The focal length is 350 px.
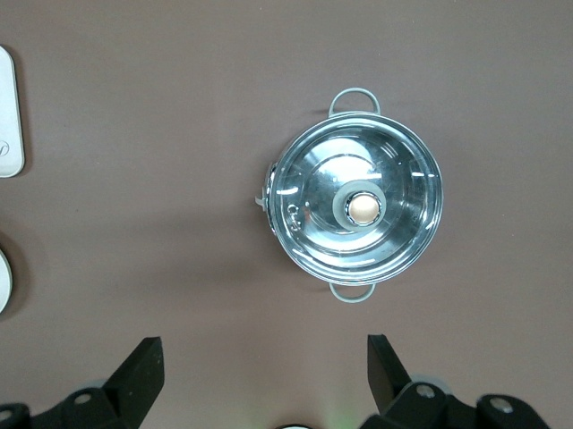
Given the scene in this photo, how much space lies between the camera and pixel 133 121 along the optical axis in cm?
58.9

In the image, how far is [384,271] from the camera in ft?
1.644

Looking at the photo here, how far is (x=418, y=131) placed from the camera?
59.2cm

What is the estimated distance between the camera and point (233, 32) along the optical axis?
566 mm

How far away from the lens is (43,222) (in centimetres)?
61.9

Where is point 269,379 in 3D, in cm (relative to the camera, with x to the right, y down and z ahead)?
(-3.8, 31.7, 66.8)

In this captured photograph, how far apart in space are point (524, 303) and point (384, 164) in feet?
1.271

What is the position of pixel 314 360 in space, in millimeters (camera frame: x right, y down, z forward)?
(50, 278, 661)

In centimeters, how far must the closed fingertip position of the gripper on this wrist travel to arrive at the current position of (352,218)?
29.4

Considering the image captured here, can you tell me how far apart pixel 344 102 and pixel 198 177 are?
28.1 cm

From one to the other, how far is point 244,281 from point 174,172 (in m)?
0.232

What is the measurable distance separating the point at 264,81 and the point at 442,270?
460 millimetres

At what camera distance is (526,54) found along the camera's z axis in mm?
569

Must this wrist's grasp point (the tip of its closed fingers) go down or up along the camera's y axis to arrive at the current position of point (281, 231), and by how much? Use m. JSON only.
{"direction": "up", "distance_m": 0.037}

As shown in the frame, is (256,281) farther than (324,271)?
Yes

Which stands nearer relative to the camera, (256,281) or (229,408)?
(256,281)

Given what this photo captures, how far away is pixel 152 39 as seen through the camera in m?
0.568

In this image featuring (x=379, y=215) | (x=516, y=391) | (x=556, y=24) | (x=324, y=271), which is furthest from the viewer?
(x=516, y=391)

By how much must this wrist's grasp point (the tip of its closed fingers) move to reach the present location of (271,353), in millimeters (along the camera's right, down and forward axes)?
(-22, 203, 495)

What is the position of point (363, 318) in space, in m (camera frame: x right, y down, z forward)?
(0.139, 0.193, 0.648)

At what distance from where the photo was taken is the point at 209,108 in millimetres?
586

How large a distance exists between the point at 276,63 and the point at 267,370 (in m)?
0.559

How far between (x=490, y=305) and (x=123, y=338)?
2.278ft

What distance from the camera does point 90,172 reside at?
0.604m

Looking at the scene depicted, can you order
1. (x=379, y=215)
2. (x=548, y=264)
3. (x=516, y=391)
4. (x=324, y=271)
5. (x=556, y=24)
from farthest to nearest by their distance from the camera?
(x=516, y=391), (x=548, y=264), (x=556, y=24), (x=324, y=271), (x=379, y=215)

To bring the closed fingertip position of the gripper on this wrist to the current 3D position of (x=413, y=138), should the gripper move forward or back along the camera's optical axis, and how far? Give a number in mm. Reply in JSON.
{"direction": "forward", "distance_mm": 309}

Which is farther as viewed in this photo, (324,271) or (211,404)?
(211,404)
